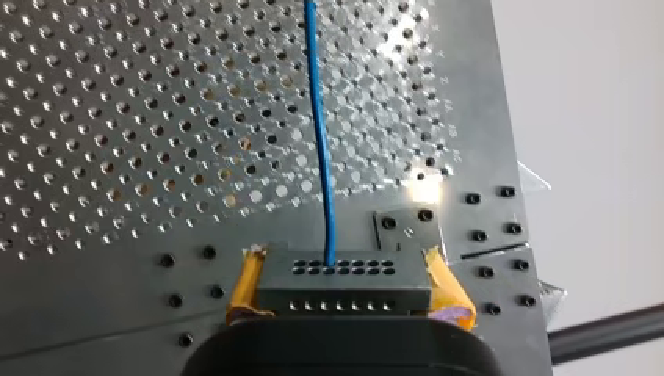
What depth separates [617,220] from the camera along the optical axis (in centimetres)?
43.1

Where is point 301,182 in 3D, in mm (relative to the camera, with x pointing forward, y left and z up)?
(362, 25, 14)

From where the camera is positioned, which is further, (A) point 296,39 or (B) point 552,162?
(B) point 552,162

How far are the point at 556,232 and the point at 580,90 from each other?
4.95 inches

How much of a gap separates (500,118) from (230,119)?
0.21 metres

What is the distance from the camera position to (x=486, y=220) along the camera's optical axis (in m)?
0.38

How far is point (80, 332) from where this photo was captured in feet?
1.14

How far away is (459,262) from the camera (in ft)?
1.25

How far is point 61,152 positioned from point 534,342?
39.3 centimetres

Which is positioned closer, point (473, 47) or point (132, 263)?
point (132, 263)

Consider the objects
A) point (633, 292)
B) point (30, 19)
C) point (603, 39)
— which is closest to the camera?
point (30, 19)

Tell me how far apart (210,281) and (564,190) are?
312 millimetres

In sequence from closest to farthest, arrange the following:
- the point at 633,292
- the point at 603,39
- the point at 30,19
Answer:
the point at 30,19
the point at 603,39
the point at 633,292

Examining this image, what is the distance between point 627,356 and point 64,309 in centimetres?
47.6

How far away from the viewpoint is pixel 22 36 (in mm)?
333

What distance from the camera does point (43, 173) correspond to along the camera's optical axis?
339 mm

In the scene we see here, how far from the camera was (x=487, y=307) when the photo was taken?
0.38 metres

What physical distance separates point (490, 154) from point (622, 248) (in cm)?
17.0

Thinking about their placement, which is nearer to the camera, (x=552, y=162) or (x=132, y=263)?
(x=132, y=263)

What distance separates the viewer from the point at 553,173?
1.360ft

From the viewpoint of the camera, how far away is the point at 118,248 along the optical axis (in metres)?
0.35

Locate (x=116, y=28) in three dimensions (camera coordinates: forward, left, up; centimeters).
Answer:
(34.1, 15.6, 12.4)

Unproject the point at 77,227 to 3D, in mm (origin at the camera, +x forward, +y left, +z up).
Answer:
(343, 186, -19)
